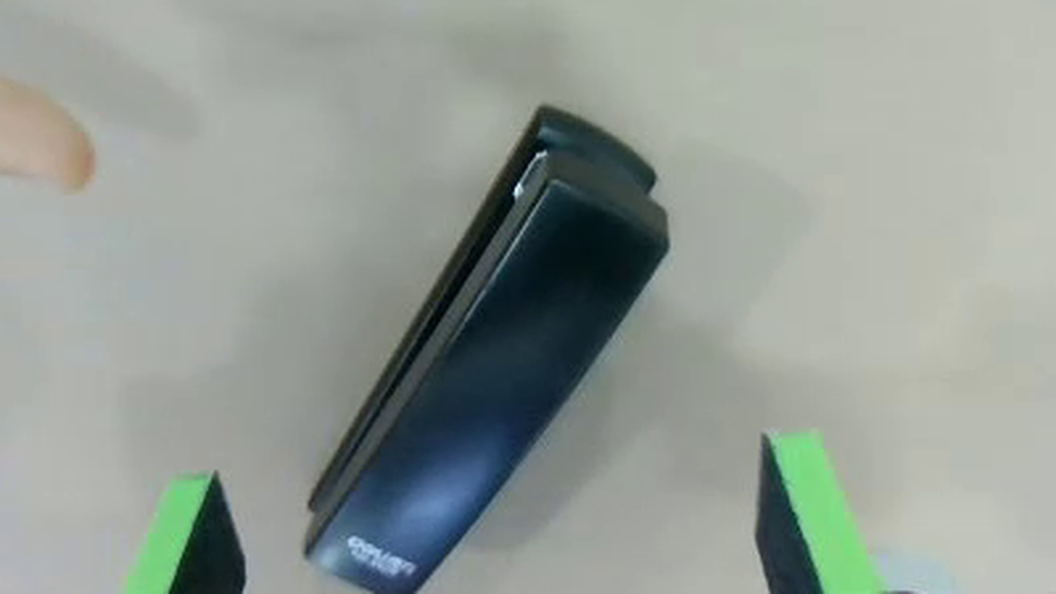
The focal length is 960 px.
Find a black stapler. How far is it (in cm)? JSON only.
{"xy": [563, 246], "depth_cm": 17.5}
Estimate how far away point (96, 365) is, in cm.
24.4
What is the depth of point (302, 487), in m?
0.248
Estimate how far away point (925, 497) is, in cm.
24.0
